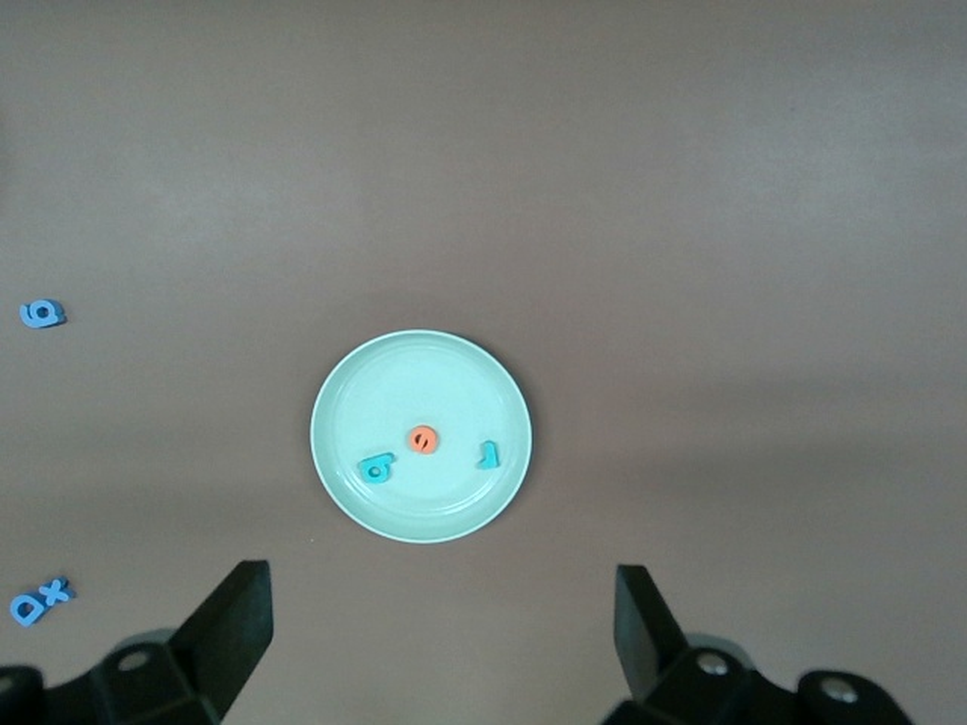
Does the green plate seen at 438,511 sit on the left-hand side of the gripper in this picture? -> Yes
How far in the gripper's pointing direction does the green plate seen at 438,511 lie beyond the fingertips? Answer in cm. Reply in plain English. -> 37.6 centimeters ahead.
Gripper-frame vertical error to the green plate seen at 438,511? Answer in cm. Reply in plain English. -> Move the gripper 12.3 centimeters down.
